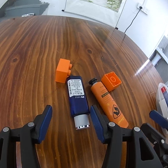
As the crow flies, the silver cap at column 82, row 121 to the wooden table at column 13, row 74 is 0.156 m.
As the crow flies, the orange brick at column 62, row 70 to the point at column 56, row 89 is 0.036 m.
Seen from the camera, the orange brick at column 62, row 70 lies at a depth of 0.140 m.
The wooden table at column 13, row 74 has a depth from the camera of 0.138 m.
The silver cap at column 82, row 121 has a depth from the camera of 0.113 m.
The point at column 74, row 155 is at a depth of 0.099 m.
